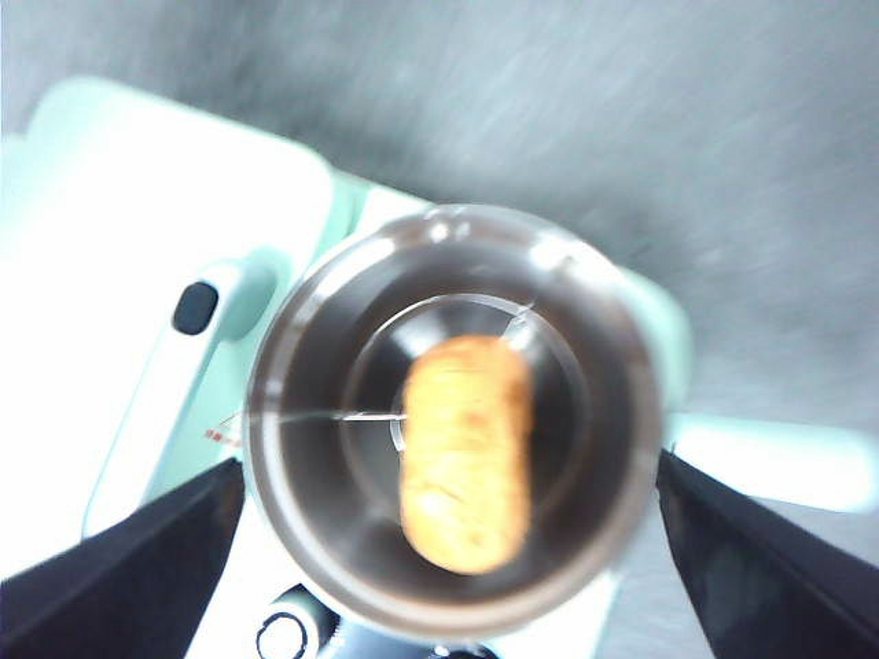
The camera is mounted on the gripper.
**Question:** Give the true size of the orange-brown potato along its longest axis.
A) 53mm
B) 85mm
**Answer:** B

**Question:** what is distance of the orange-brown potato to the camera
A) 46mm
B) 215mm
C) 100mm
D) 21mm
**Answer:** B

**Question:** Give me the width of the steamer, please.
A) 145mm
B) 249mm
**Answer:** A

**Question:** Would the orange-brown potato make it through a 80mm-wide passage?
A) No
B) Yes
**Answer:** B

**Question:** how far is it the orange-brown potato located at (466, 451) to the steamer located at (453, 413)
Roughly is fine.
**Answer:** 14mm.

